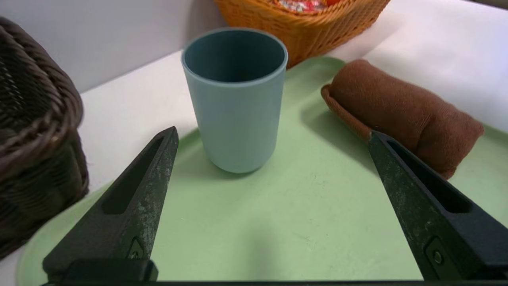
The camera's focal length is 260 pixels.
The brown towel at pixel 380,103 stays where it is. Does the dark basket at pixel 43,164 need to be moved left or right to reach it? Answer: Right
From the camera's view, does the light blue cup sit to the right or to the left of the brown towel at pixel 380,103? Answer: Left
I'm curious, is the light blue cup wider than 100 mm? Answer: No
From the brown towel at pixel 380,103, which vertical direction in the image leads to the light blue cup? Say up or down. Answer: Up
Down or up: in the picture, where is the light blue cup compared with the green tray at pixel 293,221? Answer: Up
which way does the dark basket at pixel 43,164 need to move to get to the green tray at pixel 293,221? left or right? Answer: Right
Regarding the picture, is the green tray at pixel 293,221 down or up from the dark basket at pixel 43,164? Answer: Down
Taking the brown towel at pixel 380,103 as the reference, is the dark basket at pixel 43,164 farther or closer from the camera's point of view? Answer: Closer
